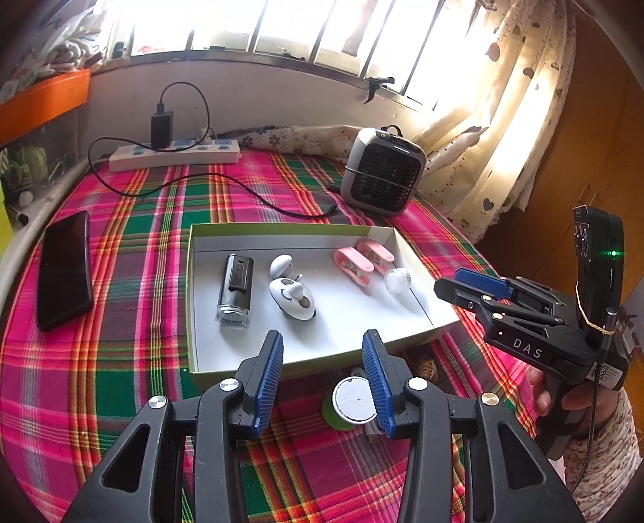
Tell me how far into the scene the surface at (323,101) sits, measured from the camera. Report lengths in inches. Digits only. 19.2
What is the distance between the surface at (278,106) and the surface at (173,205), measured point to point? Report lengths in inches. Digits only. 14.1
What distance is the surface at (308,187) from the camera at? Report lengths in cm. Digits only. 40.7
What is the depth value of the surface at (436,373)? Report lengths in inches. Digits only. 7.5
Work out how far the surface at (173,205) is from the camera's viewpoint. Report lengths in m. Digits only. 0.275
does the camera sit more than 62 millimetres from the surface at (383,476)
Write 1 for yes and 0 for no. 1
